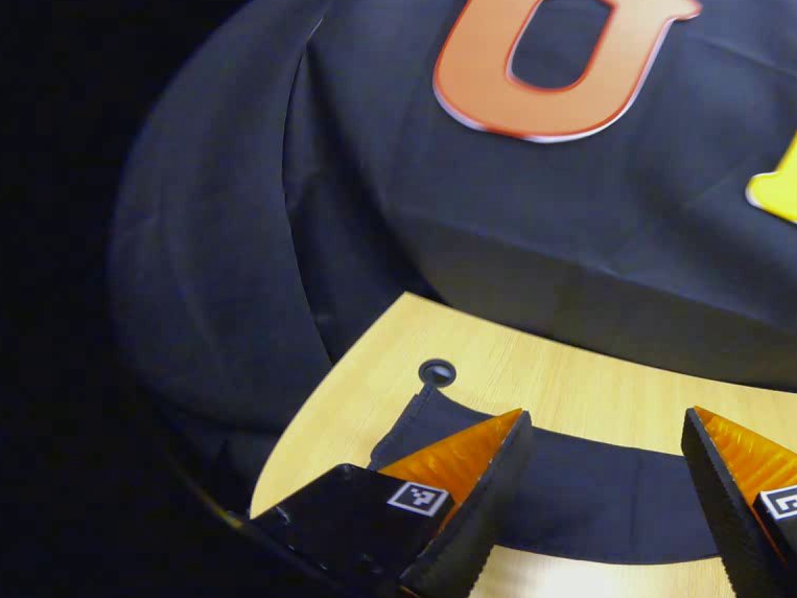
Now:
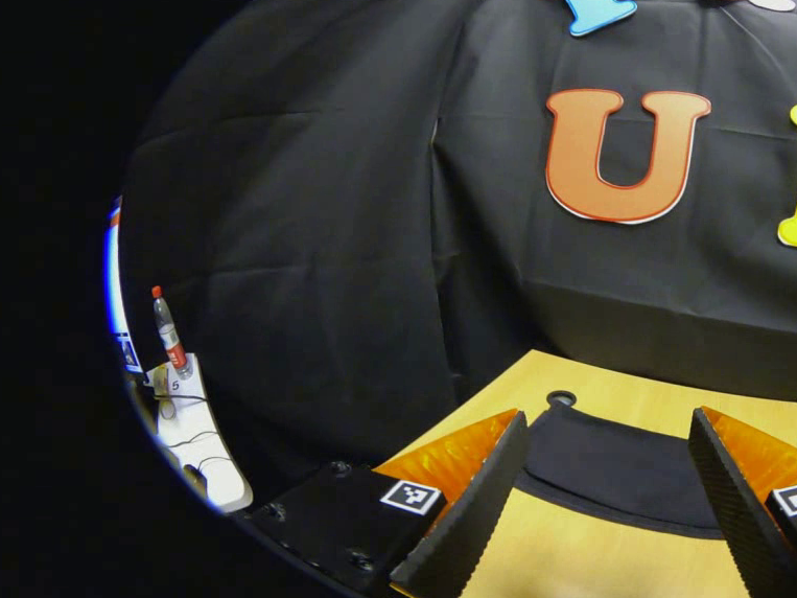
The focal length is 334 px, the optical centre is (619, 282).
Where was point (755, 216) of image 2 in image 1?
[723, 161]
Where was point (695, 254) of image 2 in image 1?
[627, 195]
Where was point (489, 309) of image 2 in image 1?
[355, 246]
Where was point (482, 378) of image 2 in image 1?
[350, 331]
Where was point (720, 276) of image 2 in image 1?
[656, 231]
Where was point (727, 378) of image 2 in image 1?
[643, 349]
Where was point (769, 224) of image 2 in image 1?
[739, 174]
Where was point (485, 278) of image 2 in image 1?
[349, 207]
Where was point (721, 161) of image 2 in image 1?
[694, 81]
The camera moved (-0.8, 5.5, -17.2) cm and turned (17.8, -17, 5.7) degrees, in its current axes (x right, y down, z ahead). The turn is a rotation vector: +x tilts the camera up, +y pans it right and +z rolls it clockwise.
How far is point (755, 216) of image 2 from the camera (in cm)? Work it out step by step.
Match in image 1: (723, 161)
Lens distortion: too large to triangulate
Depth ≈ 52.3 cm
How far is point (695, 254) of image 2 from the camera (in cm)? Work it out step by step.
Match in image 1: (627, 195)
Lens distortion: too large to triangulate
Depth ≈ 56.7 cm
